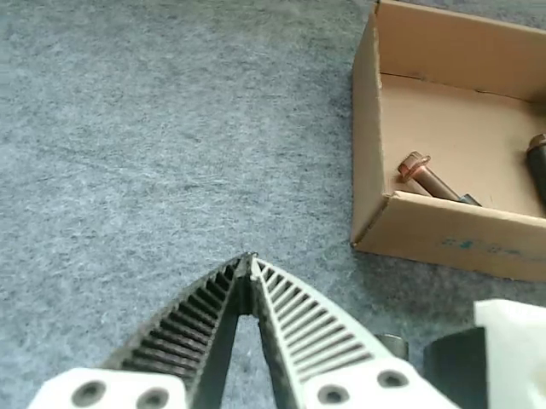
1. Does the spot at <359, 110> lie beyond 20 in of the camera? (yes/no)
No
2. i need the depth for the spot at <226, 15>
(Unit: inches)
About 11.7 in
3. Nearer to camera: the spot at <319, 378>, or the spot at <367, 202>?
The spot at <319, 378>
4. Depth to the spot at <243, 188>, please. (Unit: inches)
About 8.5 in
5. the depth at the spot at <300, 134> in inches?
About 9.6 in
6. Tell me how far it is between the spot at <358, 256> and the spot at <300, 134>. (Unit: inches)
About 3.4 in
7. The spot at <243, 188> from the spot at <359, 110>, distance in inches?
About 3.4 in
